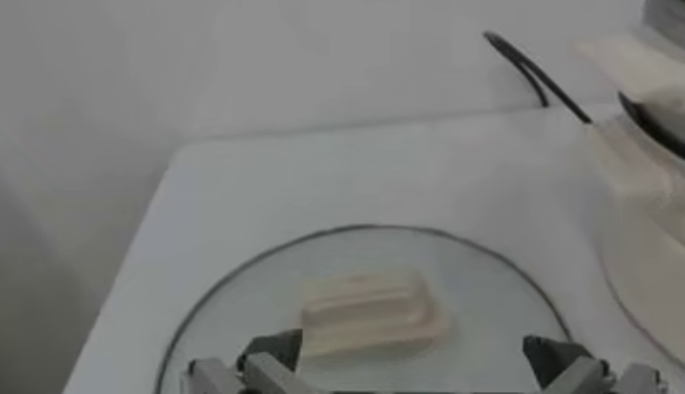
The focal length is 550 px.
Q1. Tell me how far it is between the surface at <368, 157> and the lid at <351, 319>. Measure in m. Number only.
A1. 0.269

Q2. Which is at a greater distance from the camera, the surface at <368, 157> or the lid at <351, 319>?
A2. surface at <368, 157>

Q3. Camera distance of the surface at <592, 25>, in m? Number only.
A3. 0.606

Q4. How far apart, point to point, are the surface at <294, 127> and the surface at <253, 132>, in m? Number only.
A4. 0.049

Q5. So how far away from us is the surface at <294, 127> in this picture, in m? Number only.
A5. 0.656

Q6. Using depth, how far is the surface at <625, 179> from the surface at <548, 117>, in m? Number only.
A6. 0.347

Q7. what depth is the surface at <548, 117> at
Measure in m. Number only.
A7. 0.633

